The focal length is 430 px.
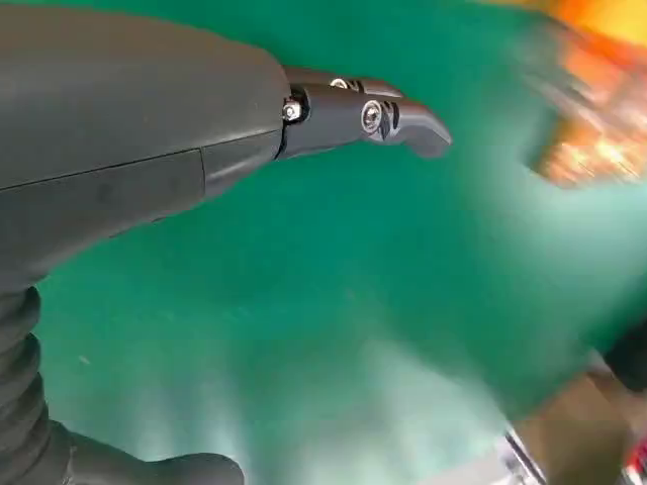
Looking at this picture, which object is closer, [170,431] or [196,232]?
[196,232]

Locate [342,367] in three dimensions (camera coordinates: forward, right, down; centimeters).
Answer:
(38.4, 1.7, 11.1)

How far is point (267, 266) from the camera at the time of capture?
27.0 centimetres

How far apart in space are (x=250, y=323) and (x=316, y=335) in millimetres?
63

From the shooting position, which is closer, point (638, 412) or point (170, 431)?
point (170, 431)

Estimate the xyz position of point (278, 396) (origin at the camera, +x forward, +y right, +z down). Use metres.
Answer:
(0.370, -0.038, 0.132)

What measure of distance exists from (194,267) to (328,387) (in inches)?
8.10

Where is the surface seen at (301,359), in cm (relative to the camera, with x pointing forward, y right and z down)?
(35.0, -1.7, 9.4)

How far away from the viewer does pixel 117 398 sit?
11.29 inches

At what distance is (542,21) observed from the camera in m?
0.235

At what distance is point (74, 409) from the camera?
0.275 meters

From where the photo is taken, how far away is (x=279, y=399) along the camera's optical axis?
14.74 inches

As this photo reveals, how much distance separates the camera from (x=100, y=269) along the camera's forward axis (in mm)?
222

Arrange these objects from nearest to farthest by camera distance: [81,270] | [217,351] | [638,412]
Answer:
[81,270], [217,351], [638,412]

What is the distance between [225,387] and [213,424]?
0.164 ft

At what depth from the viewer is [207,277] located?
255 millimetres

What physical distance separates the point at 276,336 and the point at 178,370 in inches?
2.76

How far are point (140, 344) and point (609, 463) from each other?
0.800 meters

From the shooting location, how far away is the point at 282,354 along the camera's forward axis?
33.5 cm

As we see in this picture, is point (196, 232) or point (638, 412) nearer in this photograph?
point (196, 232)

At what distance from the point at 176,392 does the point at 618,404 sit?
771 mm

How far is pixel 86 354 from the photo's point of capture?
0.253m

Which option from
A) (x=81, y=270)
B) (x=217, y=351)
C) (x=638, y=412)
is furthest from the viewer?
(x=638, y=412)
